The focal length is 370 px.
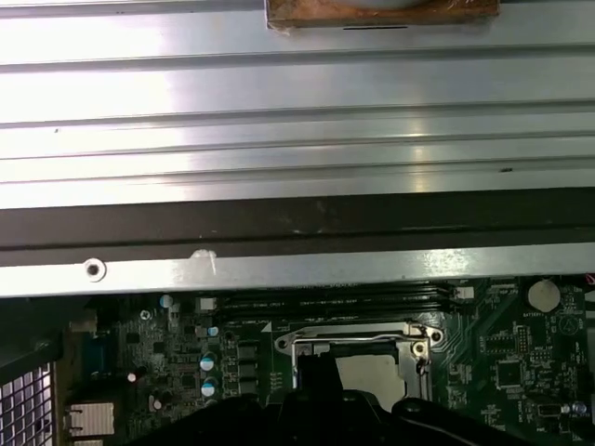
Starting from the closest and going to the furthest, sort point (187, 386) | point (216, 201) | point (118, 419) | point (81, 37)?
point (216, 201) → point (118, 419) → point (187, 386) → point (81, 37)

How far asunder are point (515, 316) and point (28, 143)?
1.119ft

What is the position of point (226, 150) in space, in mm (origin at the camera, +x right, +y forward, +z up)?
(-48, 256, 53)

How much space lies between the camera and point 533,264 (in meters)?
0.08

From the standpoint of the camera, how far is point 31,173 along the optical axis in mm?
254

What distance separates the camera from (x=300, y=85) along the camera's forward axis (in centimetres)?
25.2

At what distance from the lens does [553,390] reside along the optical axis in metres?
0.23

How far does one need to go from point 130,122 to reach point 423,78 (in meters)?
0.20

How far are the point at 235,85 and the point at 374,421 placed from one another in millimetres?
221

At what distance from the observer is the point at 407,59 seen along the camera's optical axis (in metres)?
0.25

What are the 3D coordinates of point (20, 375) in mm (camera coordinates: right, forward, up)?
(-123, 164, -67)

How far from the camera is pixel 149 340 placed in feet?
0.73

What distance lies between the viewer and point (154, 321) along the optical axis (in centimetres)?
22.2

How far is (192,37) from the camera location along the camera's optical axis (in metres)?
0.25

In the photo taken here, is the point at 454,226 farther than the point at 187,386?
No

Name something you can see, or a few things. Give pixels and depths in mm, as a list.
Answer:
- cover [353, 331]: 222 mm

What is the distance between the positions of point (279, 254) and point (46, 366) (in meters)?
0.17

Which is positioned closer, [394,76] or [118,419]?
[118,419]
